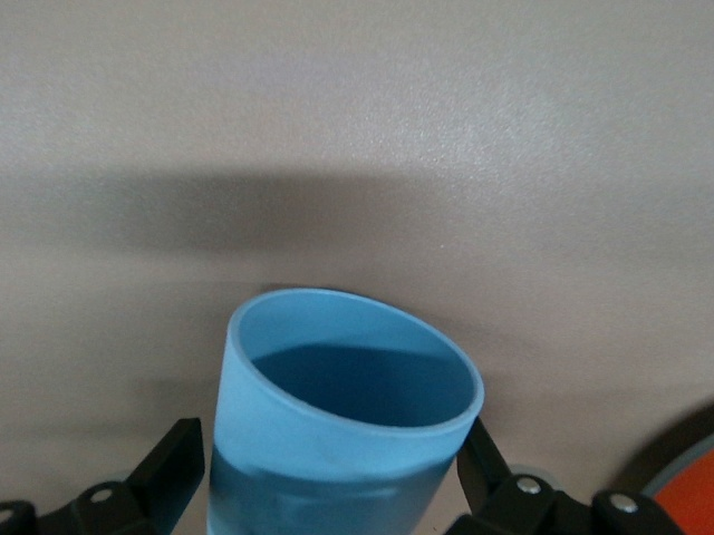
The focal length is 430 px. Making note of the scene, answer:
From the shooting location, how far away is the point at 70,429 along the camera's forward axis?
0.176 metres

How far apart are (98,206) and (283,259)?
6.9cm

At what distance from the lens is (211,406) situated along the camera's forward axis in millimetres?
174

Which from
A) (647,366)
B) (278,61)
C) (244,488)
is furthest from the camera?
(647,366)

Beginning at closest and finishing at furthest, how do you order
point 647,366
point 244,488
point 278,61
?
point 244,488 → point 278,61 → point 647,366

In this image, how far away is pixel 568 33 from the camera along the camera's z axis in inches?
5.52

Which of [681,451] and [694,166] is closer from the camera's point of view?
[694,166]

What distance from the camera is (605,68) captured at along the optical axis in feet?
0.468

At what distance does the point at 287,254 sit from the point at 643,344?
5.51 inches

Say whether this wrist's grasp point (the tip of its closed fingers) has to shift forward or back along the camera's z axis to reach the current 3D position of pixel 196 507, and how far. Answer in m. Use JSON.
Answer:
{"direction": "forward", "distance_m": 0.022}

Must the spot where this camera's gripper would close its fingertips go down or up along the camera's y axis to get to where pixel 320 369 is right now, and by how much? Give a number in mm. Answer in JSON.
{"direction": "up", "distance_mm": 22}

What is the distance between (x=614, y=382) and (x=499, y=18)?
0.462 feet

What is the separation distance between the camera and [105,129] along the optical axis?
14.9cm

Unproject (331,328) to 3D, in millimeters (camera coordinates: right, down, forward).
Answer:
(-10, 22, 160)

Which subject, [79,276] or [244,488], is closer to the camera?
[244,488]

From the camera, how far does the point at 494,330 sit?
164 millimetres

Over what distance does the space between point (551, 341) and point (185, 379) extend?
0.471ft

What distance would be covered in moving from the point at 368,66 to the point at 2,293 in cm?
16.0

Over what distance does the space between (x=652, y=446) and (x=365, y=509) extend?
0.137 metres

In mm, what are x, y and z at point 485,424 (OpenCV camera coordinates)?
(51, 63, 173)

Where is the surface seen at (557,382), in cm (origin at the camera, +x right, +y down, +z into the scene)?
(7.8, 4.5, 16.9)

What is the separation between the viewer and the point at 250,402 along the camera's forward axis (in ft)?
0.349

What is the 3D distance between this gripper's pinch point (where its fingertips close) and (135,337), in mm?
83

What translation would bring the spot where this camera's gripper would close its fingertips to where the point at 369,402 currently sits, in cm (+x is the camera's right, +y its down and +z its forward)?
(1.5, -0.8, 0.2)

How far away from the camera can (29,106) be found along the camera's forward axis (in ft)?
0.483

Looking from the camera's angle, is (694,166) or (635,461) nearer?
(694,166)

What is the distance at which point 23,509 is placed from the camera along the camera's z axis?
99mm
